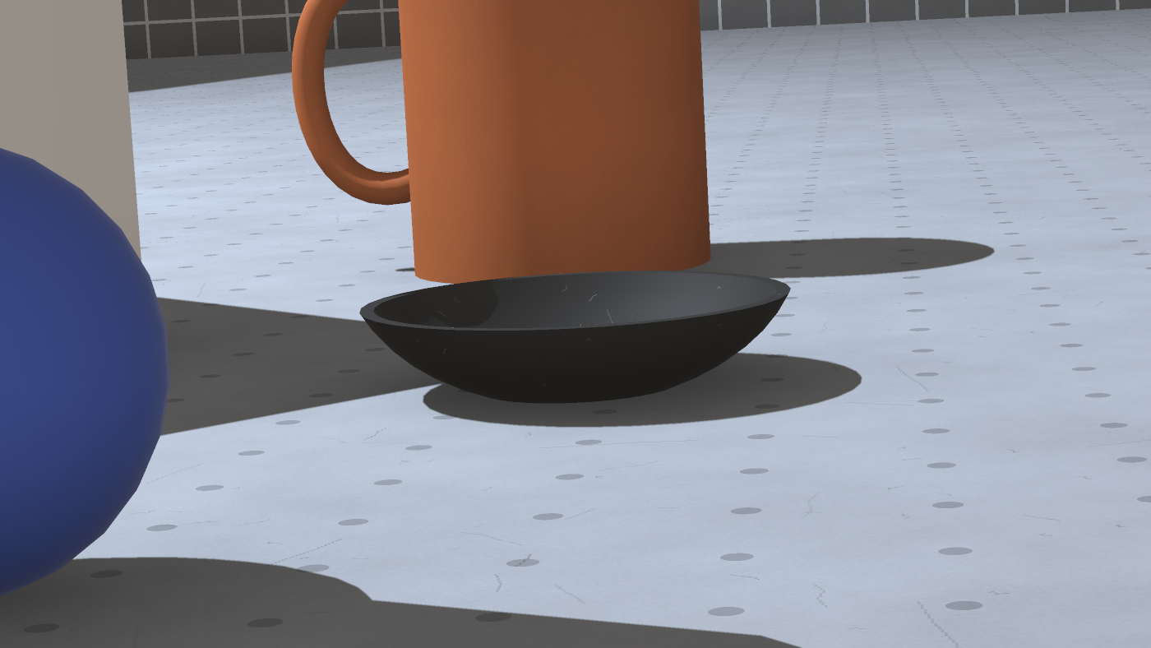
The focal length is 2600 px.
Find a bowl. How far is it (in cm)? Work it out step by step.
Location: (580, 349)
Endpoints: (389, 348), (765, 326)
Size in pixels = √((765 − 389)² + (348 − 326)²) = 377 px
True size ≈ 7.9 cm
Depth = focal length × true size / size in pixels = 2600 × 7.9 / 377 = 54.5 cm
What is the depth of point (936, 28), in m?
2.785
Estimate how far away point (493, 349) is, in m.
0.523
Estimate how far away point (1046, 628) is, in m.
0.347
